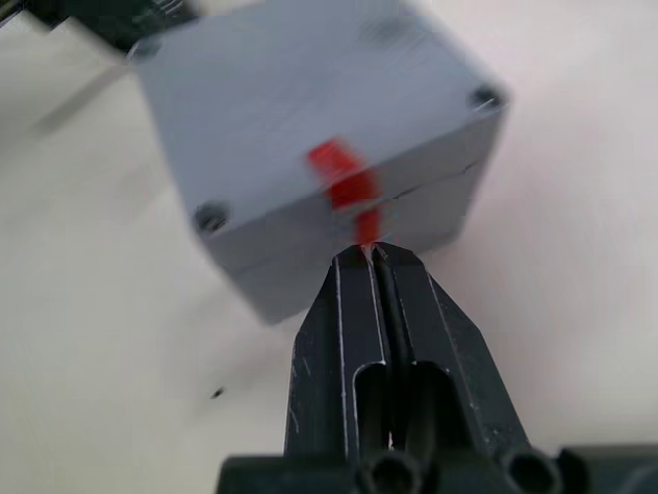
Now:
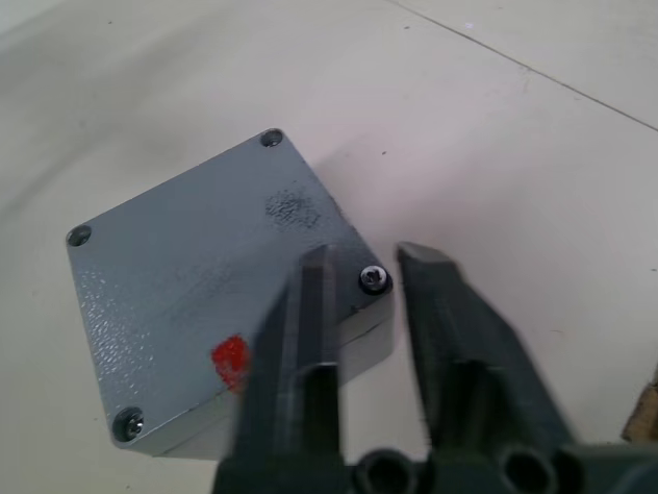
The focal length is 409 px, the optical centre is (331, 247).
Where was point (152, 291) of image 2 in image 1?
[237, 84]
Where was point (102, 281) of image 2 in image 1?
[176, 80]
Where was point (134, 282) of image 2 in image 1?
[215, 78]
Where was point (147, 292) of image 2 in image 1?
[231, 85]
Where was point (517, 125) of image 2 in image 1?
[598, 22]
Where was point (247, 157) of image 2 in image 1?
out of view
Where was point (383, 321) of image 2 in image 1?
[486, 147]
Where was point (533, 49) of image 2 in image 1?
out of view
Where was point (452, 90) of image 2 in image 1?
out of view
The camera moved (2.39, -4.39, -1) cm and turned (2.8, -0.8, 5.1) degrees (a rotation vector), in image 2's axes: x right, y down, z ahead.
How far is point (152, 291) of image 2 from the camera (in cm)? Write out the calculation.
Match in image 1: (237, 84)
Lens distortion: small
With the camera's turn undone = (237, 84) rotated by (-2.8, 0.8, -5.1) degrees = (232, 116)
Parallax in y = 116 - 291 = -175 px
Pixels from centre = 116 - 247 = -131 px
Depth = (focal length · move down - pixels from centre · move ahead) / parallax = (409 · (-4.39) - (-131) · (-1)) / (-175) = (-1795.51 - 131) / (-175) = -1926.51 / (-175) = 11.0 cm
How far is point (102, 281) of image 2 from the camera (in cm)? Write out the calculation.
Match in image 1: (176, 80)
Lens distortion: small
With the camera's turn undone = (176, 80) rotated by (-2.8, 0.8, -5.1) degrees = (172, 117)
Parallax in y = 117 - 281 = -164 px
Pixels from centre = 117 - 247 = -130 px
Depth = (focal length · move down - pixels from centre · move ahead) / parallax = (409 · (-4.39) - (-130) · (-1)) / (-164) = (-1795.51 - 130) / (-164) = -1925.51 / (-164) = 11.7 cm
